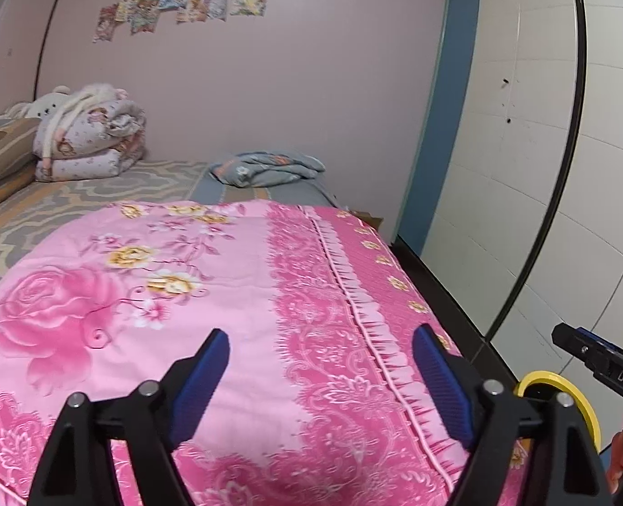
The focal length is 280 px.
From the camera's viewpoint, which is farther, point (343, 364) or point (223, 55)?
point (223, 55)

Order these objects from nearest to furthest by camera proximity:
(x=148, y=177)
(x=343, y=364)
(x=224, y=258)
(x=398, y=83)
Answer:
(x=343, y=364), (x=224, y=258), (x=148, y=177), (x=398, y=83)

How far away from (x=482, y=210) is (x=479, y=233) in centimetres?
11.3

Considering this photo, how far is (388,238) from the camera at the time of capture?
2.043m

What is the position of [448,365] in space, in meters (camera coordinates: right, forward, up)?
(0.045, 0.079, -0.037)

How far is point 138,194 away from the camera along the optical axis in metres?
0.974

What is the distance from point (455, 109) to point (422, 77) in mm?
401

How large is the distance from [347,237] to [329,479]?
0.601m

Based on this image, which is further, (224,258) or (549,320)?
(549,320)

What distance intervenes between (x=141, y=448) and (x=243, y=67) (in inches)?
71.53

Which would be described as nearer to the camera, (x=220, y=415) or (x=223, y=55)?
(x=220, y=415)

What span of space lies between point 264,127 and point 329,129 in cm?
40.3

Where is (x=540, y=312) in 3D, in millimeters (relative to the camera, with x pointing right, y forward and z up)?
(851, 764, -219)

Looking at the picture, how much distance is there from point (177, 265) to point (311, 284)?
26.3 centimetres

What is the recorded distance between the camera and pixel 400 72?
1.476m

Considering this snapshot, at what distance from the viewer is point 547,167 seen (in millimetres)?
745

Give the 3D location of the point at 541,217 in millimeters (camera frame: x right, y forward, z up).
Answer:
(875, 791, 139)

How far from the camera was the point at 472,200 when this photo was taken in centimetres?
120.8

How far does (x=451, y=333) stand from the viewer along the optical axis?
128.8 cm

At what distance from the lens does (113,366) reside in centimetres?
27.0

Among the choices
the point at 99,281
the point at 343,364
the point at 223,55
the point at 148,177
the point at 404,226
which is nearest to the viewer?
the point at 343,364

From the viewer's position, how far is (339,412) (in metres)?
0.278

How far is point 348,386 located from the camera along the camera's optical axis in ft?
1.053
